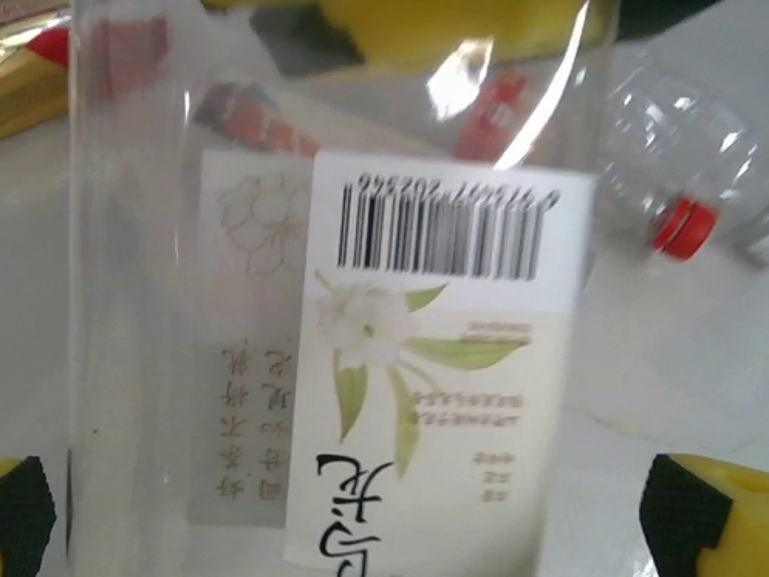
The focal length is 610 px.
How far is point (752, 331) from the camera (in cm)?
30.7
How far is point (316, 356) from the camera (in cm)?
7.9
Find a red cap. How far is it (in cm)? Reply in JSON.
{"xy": [684, 225], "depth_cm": 28.8}
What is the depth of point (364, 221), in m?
0.08
